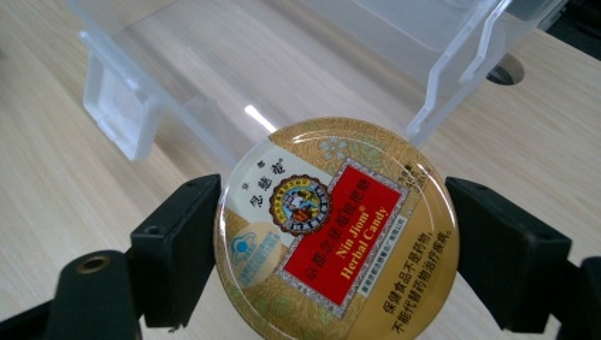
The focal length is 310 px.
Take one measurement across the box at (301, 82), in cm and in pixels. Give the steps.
Real span ≈ 26.0 cm
Edge pixels: (87, 82), (479, 82)
Span in pixels = 479 - 87 = 392 px
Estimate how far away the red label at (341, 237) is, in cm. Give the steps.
Real span ≈ 3.3 cm
Edge pixels: (312, 286), (377, 180)
Span in pixels = sqrt((377 - 312)^2 + (286 - 180)^2) = 124 px
Distance = focal length * real span / span in pixels = 310 * 3.3 / 124 = 8.2 cm
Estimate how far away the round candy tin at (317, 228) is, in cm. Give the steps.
Real span ≈ 6.4 cm
Edge pixels: (216, 228), (455, 228)
Span in pixels = 455 - 216 = 239 px
Distance = focal length * real span / span in pixels = 310 * 6.4 / 239 = 8.3 cm
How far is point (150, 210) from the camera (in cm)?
24.1
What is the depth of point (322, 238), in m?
0.080
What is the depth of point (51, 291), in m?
0.213
